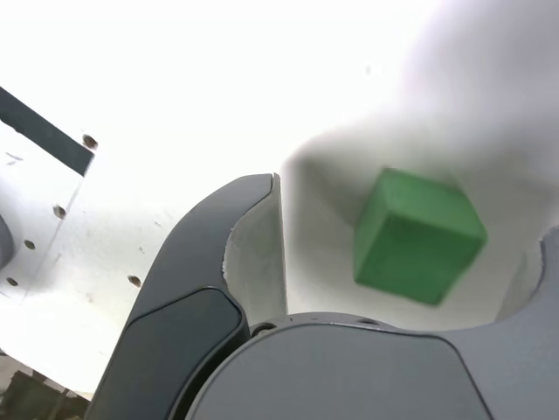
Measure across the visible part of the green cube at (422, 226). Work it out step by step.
Actual span ≈ 5.6 cm
Endpoints: (401, 296), (437, 181)
Span in the image = √((437 - 401)² + (296 - 181)²) = 121 px
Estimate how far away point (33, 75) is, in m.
0.172
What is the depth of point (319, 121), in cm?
15.4
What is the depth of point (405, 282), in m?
0.140
